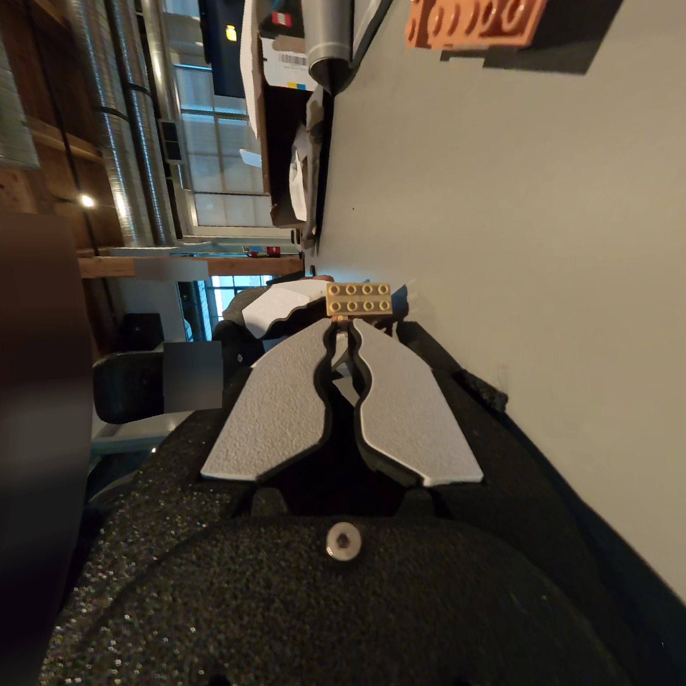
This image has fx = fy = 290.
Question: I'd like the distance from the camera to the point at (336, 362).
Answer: About 0.173 meters

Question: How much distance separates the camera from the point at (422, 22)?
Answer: About 0.093 meters

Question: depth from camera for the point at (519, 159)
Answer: About 0.074 meters

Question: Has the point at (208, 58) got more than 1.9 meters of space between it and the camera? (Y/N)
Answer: Y

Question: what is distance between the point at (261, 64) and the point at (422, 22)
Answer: About 0.347 meters

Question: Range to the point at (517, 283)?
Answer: About 0.077 meters

